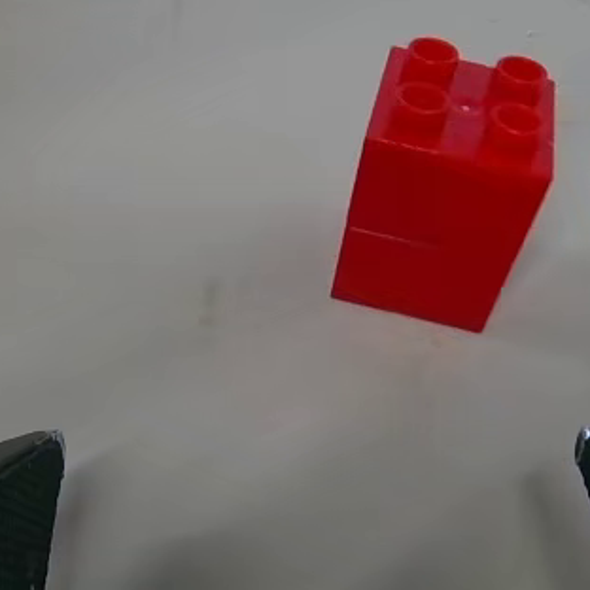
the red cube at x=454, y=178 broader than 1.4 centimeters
Yes.

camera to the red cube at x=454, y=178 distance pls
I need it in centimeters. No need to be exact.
About 12 centimeters.

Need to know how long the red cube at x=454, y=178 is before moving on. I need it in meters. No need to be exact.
About 0.05 meters.

